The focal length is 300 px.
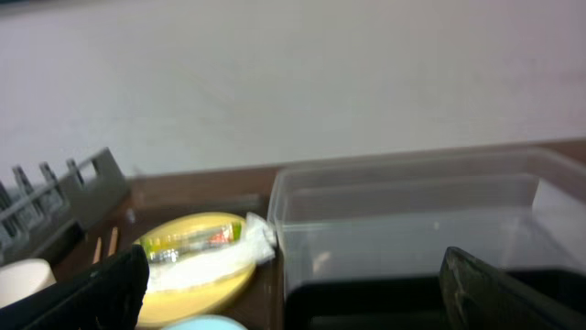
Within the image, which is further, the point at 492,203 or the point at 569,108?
the point at 569,108

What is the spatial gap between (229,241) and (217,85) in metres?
0.33

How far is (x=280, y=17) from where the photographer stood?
53.6cm

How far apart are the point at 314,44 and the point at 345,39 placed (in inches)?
2.26

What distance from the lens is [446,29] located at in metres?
0.53

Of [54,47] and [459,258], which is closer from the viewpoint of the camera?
[459,258]

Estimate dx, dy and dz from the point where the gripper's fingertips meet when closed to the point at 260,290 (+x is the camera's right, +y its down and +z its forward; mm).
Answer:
(-34, 108, 241)

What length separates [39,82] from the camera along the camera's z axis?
0.61m

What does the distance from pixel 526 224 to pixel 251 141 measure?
481mm

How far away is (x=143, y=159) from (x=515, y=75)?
779 mm

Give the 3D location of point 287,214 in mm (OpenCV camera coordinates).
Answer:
(-3, 58, 342)

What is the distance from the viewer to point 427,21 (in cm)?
52.3

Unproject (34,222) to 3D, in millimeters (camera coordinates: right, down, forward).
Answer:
(-354, 81, 406)

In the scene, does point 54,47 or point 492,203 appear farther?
point 54,47

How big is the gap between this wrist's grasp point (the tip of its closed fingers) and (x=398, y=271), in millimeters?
275

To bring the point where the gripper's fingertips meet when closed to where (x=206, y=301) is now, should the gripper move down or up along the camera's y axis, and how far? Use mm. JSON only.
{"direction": "down", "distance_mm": 117}

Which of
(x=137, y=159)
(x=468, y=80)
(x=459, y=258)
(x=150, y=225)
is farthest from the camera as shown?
(x=137, y=159)

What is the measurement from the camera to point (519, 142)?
23.66 inches

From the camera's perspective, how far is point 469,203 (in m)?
0.39

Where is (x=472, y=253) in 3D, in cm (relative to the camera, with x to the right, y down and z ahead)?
(20.8, 10.2, 33.6)

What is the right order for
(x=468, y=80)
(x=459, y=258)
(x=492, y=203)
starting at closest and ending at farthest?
(x=459, y=258)
(x=492, y=203)
(x=468, y=80)

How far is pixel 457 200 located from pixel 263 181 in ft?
1.11

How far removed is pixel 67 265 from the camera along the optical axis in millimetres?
418

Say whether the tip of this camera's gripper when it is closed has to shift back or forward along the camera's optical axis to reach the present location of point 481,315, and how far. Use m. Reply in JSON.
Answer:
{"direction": "back", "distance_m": 0.017}

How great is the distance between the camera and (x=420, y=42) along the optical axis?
53.7 cm

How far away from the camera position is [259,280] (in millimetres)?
350

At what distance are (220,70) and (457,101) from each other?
46.8 centimetres
